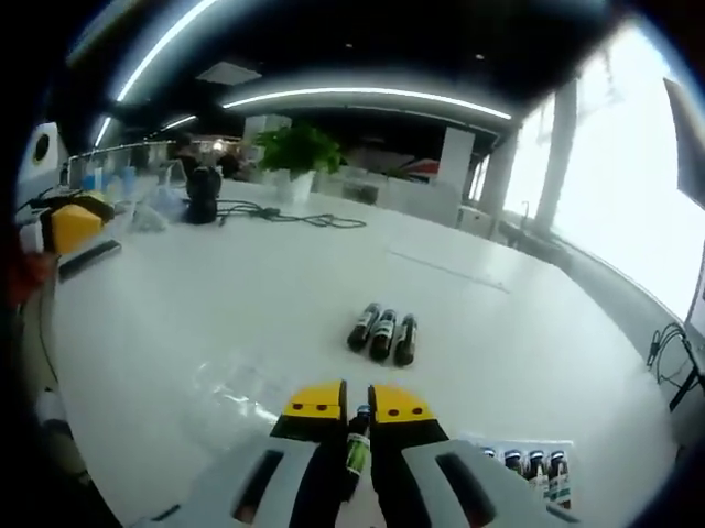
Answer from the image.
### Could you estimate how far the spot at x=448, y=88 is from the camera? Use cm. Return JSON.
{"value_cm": 278.7}

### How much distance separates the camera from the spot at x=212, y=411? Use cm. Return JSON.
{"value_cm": 11.5}

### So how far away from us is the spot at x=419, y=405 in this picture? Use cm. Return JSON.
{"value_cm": 8.3}

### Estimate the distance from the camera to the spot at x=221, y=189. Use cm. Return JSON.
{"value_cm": 93.5}

